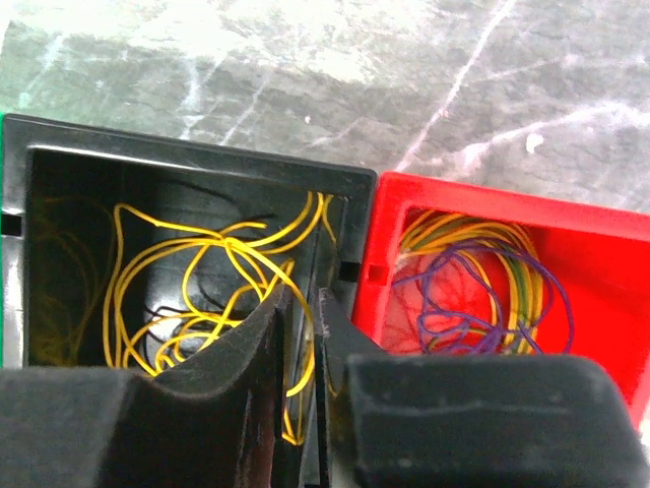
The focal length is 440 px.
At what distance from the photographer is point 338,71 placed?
212mm

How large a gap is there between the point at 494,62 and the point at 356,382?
0.22 meters

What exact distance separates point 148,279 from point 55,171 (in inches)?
3.30

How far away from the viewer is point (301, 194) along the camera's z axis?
0.717 ft

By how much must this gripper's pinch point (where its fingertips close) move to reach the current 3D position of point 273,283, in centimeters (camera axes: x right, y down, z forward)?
(-1.8, 0.2, 7.1)

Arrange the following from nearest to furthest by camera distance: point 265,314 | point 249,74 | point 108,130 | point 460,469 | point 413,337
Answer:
point 460,469 → point 265,314 → point 108,130 → point 249,74 → point 413,337

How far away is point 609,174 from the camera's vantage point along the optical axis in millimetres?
231

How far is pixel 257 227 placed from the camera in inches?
8.70

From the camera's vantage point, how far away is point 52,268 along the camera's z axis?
159 mm

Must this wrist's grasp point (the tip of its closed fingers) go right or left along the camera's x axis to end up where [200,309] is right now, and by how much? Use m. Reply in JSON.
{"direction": "left", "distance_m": 0.057}

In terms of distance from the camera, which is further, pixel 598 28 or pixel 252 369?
pixel 598 28

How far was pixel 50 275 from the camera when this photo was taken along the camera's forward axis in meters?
0.16

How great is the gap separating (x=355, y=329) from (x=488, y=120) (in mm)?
163

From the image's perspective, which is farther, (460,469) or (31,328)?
(31,328)

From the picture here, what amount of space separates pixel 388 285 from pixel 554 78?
0.491ft

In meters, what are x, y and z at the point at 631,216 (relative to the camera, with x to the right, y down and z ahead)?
(0.108, -0.010, 0.156)

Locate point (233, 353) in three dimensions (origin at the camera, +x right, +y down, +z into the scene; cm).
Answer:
(-1.9, 2.2, 8.9)

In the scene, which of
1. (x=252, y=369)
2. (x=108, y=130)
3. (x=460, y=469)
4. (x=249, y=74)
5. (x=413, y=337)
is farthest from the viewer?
(x=413, y=337)

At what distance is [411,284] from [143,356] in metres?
0.14

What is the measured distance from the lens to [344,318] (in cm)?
11.1

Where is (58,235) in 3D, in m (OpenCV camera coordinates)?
(-0.098, -0.003, 0.160)

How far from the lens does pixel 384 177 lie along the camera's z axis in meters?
0.14

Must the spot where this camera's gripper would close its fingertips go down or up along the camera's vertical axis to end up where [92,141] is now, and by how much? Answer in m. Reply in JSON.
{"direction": "up", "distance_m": 0.050}

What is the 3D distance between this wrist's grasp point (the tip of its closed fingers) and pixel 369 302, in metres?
0.02

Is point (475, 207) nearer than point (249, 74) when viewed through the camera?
Yes

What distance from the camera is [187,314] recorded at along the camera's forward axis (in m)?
0.23

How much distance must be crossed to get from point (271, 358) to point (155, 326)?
0.471ft
